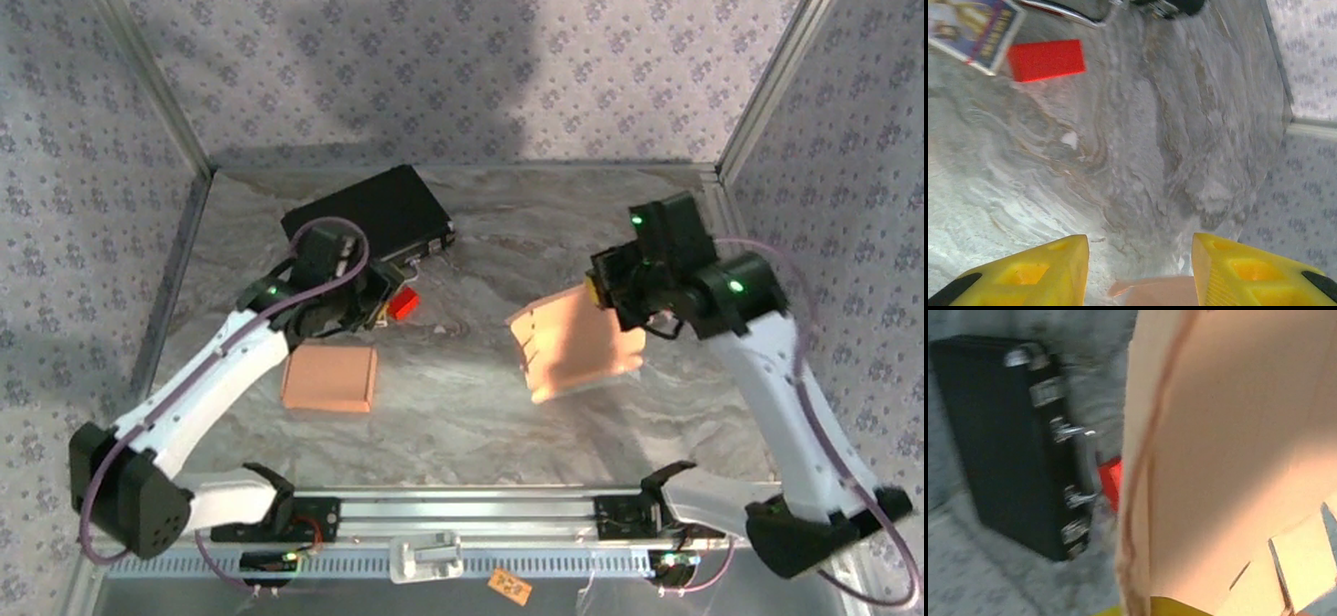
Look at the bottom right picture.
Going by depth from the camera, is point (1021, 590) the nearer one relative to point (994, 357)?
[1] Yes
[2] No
[2] No

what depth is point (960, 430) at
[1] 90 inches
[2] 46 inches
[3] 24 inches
[3] 24 inches

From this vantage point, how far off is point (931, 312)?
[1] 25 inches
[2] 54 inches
[1] 25 inches

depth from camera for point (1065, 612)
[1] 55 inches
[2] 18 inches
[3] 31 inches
[3] 31 inches

